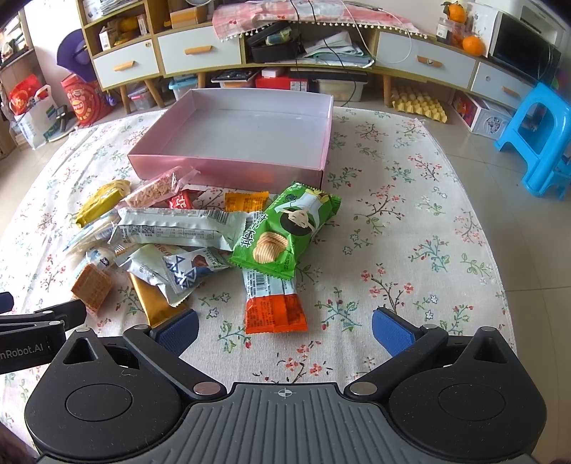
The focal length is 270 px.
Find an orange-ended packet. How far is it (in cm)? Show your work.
Position in the image: (274, 303)
Opposite edges: (246, 301), (299, 299)
Size in pixels = sqrt((299 - 246)**2 + (301 - 299)**2) = 53 px
Physical size ~ 4.2 cm
Depth = focal length * physical size / size in pixels = 270 * 4.2 / 53 = 21.4 cm
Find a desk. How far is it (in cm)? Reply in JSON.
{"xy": [410, 228], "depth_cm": 25.7}
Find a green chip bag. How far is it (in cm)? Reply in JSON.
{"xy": [286, 228], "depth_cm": 20.6}
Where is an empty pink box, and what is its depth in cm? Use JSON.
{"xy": [228, 168], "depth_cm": 26.2}
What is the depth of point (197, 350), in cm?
19.1
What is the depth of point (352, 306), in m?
0.213
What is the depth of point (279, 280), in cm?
21.6
